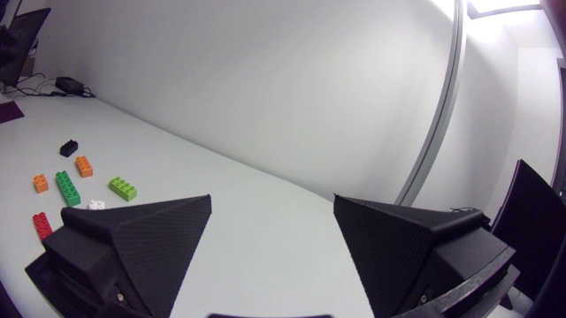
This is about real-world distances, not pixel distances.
### Pixel (271, 159) to pixel (258, 299), how far?
around 60.4 centimeters

### Estimate, in the real 3D scene, the distance from pixel (111, 67) to pixel (191, 7).
around 52.4 centimeters

### Is the camera more than 11 centimeters away from pixel (153, 216)?
nope

### Give the depth of pixel (111, 67) relative to the camera.
around 72.1 centimeters

### How far does pixel (271, 159) lie from the point of view of this shot?
around 82.6 centimeters

### Quick one: depth of pixel (328, 263)?
around 39.9 centimeters

